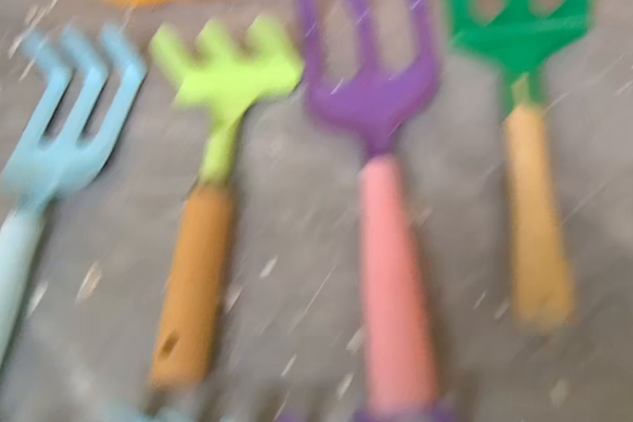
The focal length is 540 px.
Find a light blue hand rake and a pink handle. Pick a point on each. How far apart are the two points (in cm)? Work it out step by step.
Light blue hand rake: at (53, 164), depth ≈ 29.8 cm
Pink handle: at (400, 355), depth ≈ 21.0 cm
Gap across the image ≈ 20.2 cm
Depth gap = 29.8 - 21.0 = 8.8 cm
Distance = √(gap across the image² + depth gap²) = √(20.2² + 8.8²) = 22.0 cm
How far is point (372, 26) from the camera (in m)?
0.302
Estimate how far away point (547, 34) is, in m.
0.276
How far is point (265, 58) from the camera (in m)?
0.300
